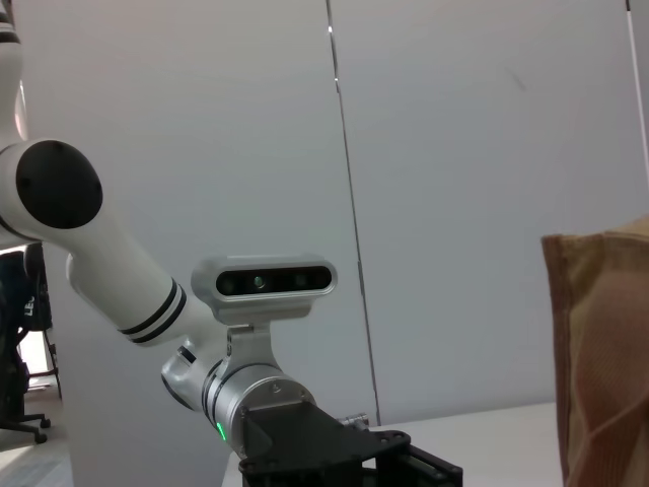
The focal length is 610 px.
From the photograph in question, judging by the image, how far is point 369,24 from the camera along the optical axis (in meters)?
0.791

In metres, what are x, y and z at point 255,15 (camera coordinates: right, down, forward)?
(-0.096, -0.289, 0.780)

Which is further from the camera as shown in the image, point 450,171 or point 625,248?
point 450,171

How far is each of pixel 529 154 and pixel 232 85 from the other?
1.292 feet

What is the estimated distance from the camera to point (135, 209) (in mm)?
772

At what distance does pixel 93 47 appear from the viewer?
2.514 ft

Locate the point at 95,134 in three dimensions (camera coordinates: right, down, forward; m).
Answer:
(-0.292, -0.137, 0.768)

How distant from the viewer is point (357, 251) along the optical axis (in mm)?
794

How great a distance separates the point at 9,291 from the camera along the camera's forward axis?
301.5 centimetres

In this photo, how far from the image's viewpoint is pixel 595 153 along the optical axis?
81.1 cm

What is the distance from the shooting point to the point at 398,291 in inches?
31.41

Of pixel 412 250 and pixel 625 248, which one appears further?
pixel 412 250

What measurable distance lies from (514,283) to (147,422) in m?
0.499

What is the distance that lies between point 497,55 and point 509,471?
0.508 m

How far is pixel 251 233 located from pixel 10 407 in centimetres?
310.2

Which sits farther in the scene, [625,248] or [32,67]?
[32,67]

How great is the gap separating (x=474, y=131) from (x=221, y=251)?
36.1 cm

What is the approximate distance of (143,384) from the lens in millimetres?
765

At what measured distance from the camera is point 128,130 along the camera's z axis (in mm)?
770

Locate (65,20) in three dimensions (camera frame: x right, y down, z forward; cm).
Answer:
(-32.7, -27.6, 76.4)

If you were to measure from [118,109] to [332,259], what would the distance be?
326 mm
